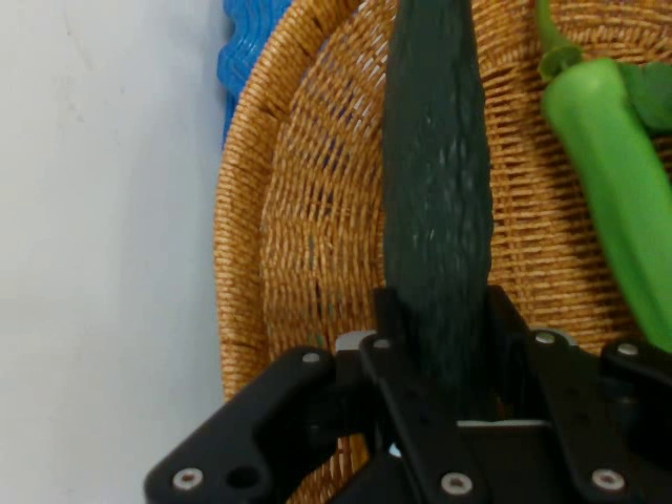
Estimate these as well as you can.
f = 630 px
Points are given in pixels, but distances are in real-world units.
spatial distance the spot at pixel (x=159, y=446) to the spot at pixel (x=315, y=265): 19 cm
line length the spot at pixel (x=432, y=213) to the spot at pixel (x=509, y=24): 15 cm
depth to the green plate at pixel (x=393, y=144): not found
